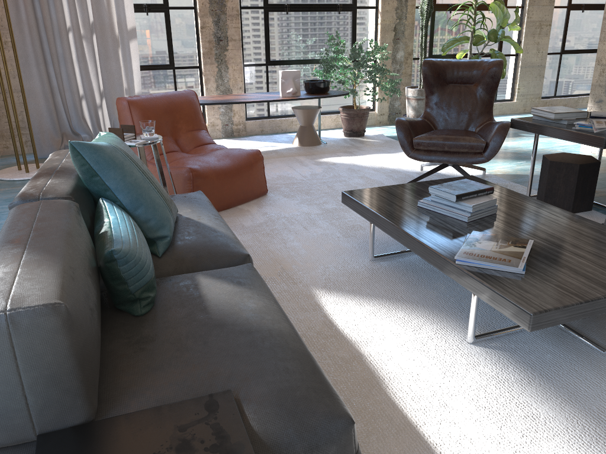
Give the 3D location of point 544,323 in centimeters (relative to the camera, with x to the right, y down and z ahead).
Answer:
(79, 32, 172)

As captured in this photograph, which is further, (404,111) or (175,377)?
(404,111)

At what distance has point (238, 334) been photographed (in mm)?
1478

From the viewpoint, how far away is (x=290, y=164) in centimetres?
492

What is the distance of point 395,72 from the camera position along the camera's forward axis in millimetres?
6755

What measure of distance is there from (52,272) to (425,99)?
12.6 feet

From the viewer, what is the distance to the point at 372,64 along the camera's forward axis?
5630 mm

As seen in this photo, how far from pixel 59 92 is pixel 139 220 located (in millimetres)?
4002

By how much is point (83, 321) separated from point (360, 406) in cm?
98

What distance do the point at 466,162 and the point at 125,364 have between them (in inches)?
120

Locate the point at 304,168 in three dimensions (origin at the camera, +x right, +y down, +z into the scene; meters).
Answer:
(0.01, -0.53, 4.75)

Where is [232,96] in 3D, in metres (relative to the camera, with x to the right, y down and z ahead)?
(-0.74, -1.38, 5.57)

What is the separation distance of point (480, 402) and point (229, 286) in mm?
929

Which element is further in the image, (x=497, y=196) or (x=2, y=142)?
(x=2, y=142)

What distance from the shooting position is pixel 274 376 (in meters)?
1.30

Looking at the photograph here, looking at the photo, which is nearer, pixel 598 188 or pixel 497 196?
pixel 497 196

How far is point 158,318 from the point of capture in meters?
1.58

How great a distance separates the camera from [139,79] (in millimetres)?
5557

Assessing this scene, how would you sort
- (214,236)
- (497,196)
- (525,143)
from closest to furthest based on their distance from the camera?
(214,236), (497,196), (525,143)

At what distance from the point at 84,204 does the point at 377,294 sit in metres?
1.34

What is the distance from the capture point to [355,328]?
2.20m

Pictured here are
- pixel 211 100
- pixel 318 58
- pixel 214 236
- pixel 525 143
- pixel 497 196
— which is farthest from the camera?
pixel 318 58

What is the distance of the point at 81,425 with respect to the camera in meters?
1.14
